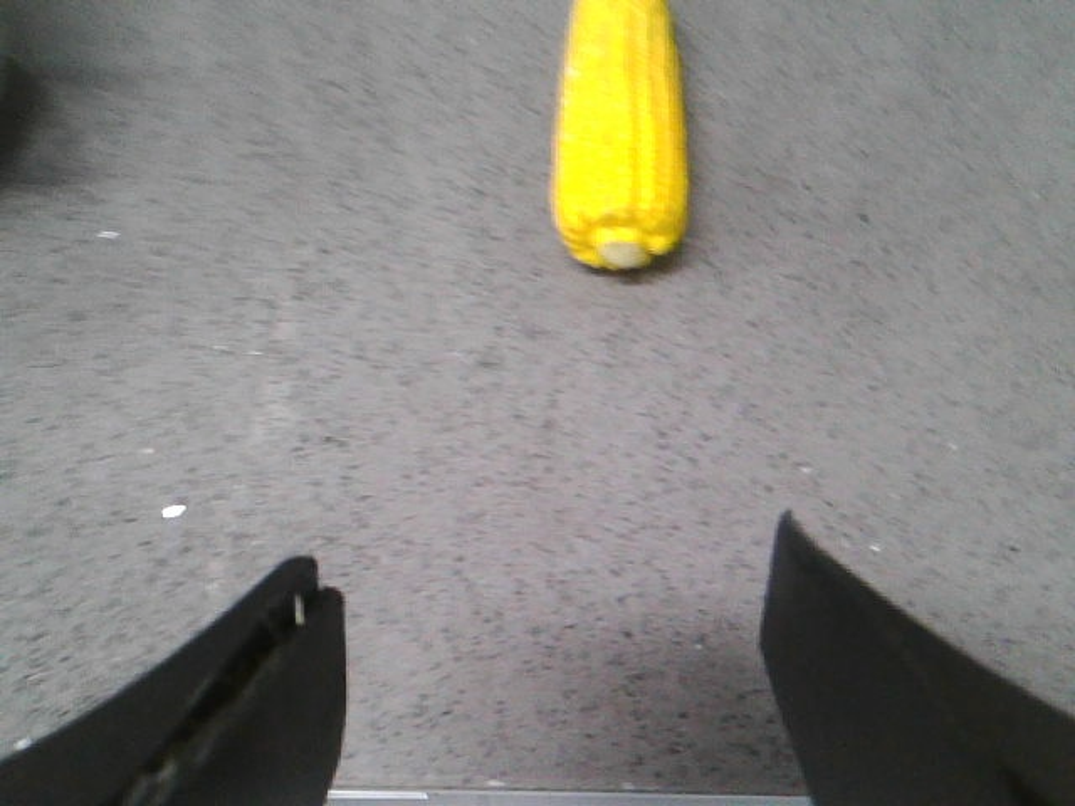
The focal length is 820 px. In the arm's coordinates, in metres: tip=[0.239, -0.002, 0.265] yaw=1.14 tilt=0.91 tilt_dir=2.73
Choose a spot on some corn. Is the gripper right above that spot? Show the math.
Corn: at (622, 133)
Spot straight below the gripper: (571, 761)
Error right in the picture: about 0.028 m
Error up in the picture: about 0.211 m
Picture right, in the arm's axes = (cos(yaw), sin(yaw)) = (cos(1.14), sin(1.14)) = (0.418, 0.909)
Picture up, in the arm's axes = (-sin(yaw), cos(yaw)) = (-0.909, 0.418)
Move = error right * picture right + error up * picture up = 0.028 * (0.418, 0.909) + 0.211 * (-0.909, 0.418) = (-0.180, 0.114) m
Target = tip + move = (0.239, -0.002) + (-0.180, 0.114) = (0.059, 0.112) m
Distance to move = sqrt((-0.180)^2 + 0.114^2) = 0.213 m
Lined up (within 0.02 m)? 0.213 >= 0.02, so no
